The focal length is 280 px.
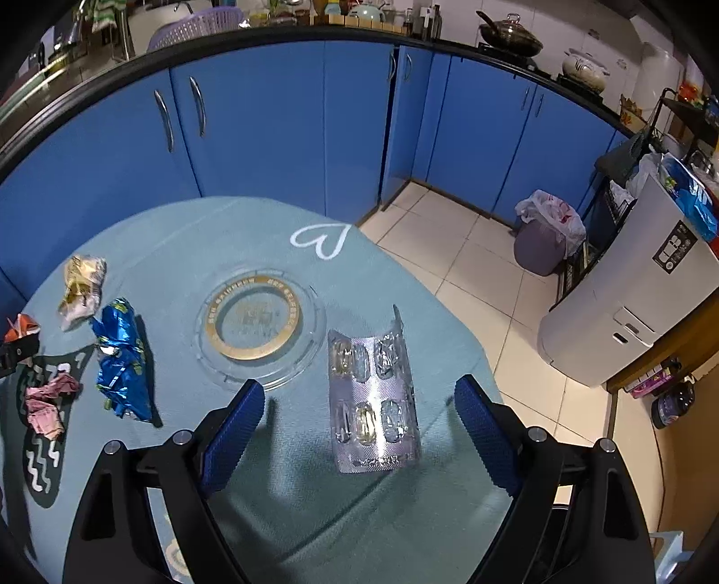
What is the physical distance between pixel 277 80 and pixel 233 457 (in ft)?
1.991

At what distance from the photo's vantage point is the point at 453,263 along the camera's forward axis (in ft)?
3.412

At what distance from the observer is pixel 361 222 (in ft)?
3.694

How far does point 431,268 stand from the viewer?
1015 mm

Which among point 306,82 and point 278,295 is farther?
point 306,82

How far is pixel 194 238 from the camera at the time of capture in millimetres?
201

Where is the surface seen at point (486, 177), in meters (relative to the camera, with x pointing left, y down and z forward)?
(-0.595, -0.598, 1.099)

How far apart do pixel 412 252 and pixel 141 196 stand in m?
0.931

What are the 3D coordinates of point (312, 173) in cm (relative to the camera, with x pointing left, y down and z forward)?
(12.7, -35.4, 68.0)

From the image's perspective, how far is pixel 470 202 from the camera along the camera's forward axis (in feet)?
4.093

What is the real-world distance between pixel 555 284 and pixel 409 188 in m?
0.874

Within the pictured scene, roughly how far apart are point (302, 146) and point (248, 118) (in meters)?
0.194

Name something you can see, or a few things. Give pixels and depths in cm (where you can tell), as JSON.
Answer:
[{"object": "crumpled blue foil wrapper", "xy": [122, 359]}, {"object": "clear glass plate", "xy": [310, 341]}, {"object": "round bench", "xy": [252, 215], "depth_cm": 21.9}, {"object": "grey bin", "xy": [539, 247], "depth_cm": 95.5}, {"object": "pink crumpled paper", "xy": [45, 404]}, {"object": "white appliance", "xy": [629, 306]}]

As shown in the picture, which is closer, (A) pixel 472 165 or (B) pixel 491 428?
(B) pixel 491 428

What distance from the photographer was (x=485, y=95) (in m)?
0.809

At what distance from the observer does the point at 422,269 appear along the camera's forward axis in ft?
3.309

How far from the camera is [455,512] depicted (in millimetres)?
98

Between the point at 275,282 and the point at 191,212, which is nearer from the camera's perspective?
the point at 275,282
